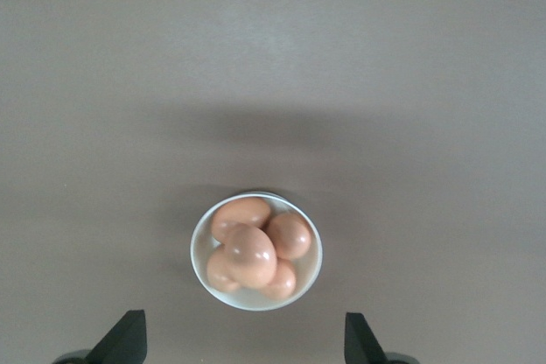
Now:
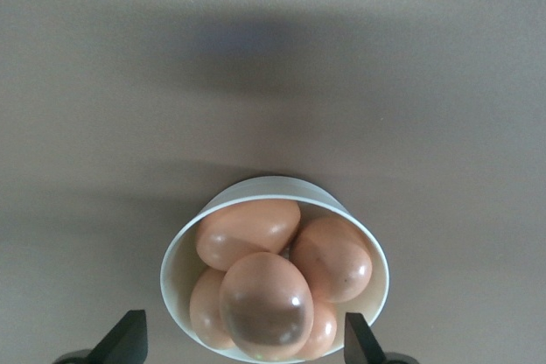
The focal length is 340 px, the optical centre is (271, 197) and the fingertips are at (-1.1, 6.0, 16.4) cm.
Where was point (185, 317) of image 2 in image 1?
[204, 277]
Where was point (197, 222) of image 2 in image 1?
[212, 216]
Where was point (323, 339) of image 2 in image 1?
[285, 286]
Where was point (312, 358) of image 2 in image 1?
[281, 302]
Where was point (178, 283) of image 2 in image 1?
[200, 255]
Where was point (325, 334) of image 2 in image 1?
[286, 283]
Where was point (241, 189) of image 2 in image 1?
[236, 196]
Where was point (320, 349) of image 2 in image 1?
[284, 292]
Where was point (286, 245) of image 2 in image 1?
[262, 226]
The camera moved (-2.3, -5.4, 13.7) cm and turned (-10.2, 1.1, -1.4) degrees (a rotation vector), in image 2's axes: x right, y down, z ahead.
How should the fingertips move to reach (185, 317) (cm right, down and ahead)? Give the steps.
In image 1: (204, 277)
Lens distortion: small
With the camera's turn undone = (204, 277) rotated by (10.2, -1.1, 1.4) degrees = (198, 214)
Disparity in y = 214 - 317 = -103 px
Pixels from centre = 214 - 197 = 17 px
Depth = (focal length * move down - pixels from centre * move ahead) / disparity = (340 * (-5.4) - 17 * 13.7) / (-103) = (-1836 - 232.9) / (-103) = -2068.9 / (-103) = 20.1 cm
Right of the camera = (x - centre x) * depth / focal length = (185 - 271) * 20.1 / 340 = -5.1 cm
Down from the camera = (y - centre y) * depth / focal length = (317 - 197) * 20.1 / 340 = 7.1 cm
Offset = (right, down, depth) - fingertips = (-5.1, 7.1, 20.1) - (-1.1, 6.0, 16.4) = (-4.0, 1.1, 3.7) cm
Between the fingers? no
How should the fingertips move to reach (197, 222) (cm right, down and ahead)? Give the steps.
In image 1: (212, 216)
Lens distortion: small
With the camera's turn undone = (212, 216) rotated by (10.2, -1.1, 1.4) degrees = (205, 154)
Disparity in y = 154 - 222 = -68 px
Pixels from centre = 154 - 197 = -43 px
Depth = (focal length * move down - pixels from centre * move ahead) / disparity = (340 * (-5.4) - (-43) * 13.7) / (-68) = (-1836 - (-589.1)) / (-68) = -1246.9 / (-68) = 18.3 cm
Right of the camera = (x - centre x) * depth / focal length = (197 - 271) * 18.3 / 340 = -4.0 cm
Down from the camera = (y - centre y) * depth / focal length = (222 - 197) * 18.3 / 340 = 1.3 cm
Offset = (right, down, depth) - fingertips = (-4.0, 1.3, 18.3) - (-1.1, 6.0, 16.4) = (-2.9, -4.7, 1.9) cm
Between the fingers? no
